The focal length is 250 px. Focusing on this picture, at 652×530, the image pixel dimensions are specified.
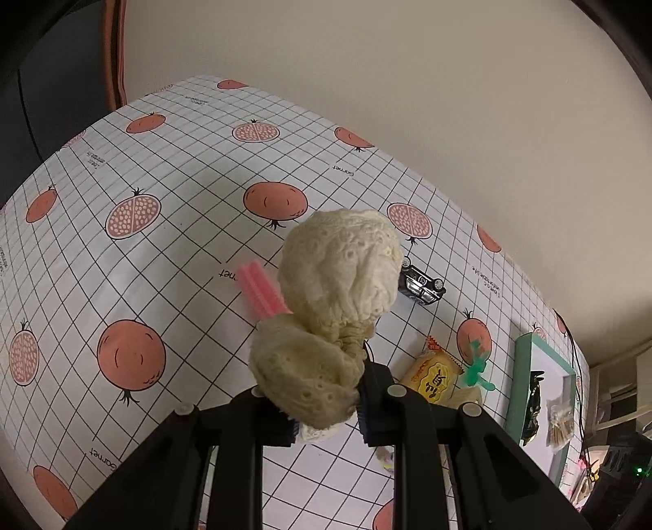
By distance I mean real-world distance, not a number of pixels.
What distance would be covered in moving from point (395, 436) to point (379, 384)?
0.070 ft

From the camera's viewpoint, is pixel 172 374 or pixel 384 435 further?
pixel 172 374

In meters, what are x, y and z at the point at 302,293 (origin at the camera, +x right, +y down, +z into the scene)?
(-0.007, 0.004, 0.084)

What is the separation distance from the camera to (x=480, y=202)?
1.177 feet

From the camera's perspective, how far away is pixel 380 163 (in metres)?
0.36

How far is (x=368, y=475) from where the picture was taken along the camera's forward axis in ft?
0.55

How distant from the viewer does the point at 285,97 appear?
14.94 inches

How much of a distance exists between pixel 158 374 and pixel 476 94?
0.54 metres

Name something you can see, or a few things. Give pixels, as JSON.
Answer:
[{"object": "cream eyelet-lace cloth", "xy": [338, 281]}]

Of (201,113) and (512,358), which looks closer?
(512,358)

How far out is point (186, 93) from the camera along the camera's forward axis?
331mm

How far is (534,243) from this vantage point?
35.1 cm

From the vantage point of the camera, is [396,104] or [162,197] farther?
[396,104]

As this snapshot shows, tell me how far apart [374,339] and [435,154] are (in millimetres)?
324

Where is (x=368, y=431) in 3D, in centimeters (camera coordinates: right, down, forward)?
(1.4, 4.6, 6.6)

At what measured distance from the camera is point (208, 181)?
0.825 ft

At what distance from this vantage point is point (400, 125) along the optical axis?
349mm

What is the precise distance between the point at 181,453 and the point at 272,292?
153 mm
